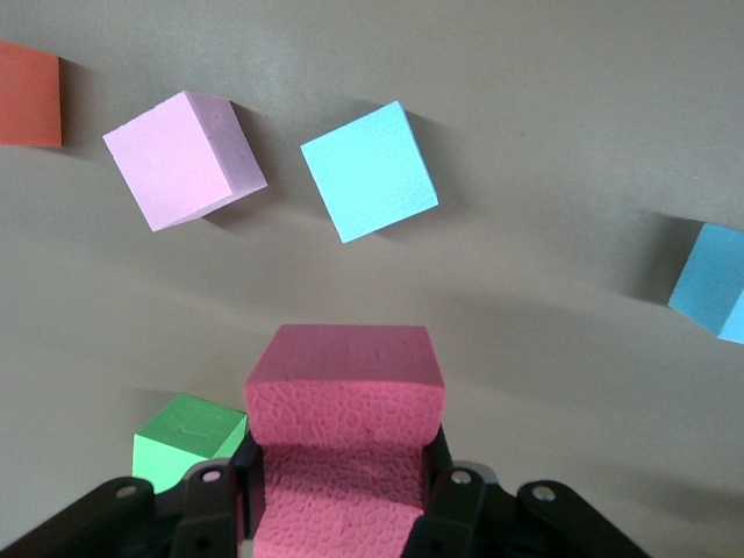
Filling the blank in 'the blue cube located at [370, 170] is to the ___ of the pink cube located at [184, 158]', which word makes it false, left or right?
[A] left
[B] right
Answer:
[A] left
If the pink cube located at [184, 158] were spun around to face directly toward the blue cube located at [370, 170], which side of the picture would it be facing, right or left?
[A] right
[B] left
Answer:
[A] right
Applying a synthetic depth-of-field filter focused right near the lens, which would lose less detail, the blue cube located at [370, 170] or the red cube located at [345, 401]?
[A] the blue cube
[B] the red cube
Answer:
[B] the red cube
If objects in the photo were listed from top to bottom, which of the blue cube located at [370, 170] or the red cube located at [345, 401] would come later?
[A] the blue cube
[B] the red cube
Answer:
[B] the red cube
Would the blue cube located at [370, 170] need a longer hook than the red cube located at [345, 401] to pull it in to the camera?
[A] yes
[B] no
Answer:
[A] yes
